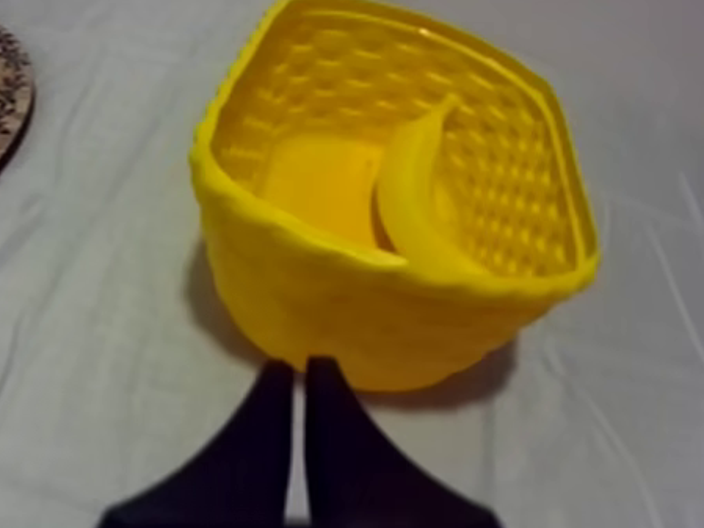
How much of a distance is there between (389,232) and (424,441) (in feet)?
0.417

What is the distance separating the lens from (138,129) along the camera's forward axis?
1.239 feet

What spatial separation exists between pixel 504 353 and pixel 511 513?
0.317ft

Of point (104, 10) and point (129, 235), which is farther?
point (104, 10)

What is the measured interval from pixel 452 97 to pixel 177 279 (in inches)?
8.25

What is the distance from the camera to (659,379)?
0.362 meters

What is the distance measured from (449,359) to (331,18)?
218mm

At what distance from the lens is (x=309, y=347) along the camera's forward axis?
0.256m

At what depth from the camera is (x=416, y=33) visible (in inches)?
14.33

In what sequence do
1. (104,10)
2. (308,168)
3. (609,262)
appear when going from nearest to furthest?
(308,168) → (609,262) → (104,10)

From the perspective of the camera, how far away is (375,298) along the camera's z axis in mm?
220

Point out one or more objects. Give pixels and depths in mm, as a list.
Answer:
- yellow basket (312, 309): 233 mm
- grey-white cloth (14, 397): 243 mm
- banana (406, 207): 371 mm

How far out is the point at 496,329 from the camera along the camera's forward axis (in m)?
0.241

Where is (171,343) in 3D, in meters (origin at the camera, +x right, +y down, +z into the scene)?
(-0.088, 0.039, 0.287)

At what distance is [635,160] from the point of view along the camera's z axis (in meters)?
0.536

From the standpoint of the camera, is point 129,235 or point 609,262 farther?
point 609,262

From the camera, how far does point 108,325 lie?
283 millimetres

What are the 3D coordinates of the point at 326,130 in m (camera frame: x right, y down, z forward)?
(-0.017, -0.091, 0.409)
